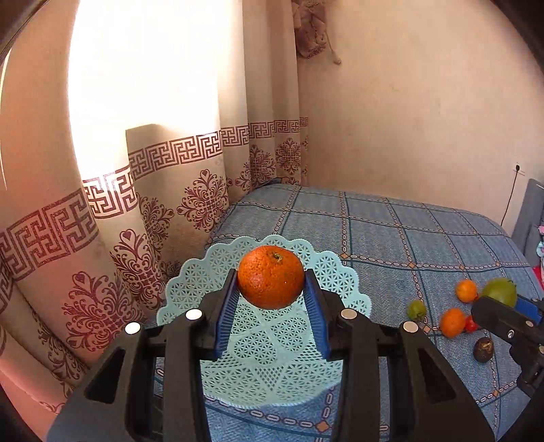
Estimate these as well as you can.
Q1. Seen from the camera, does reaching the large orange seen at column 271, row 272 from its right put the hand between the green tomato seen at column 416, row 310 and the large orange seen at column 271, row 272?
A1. yes

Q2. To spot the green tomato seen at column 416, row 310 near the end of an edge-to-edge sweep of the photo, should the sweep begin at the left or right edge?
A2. left

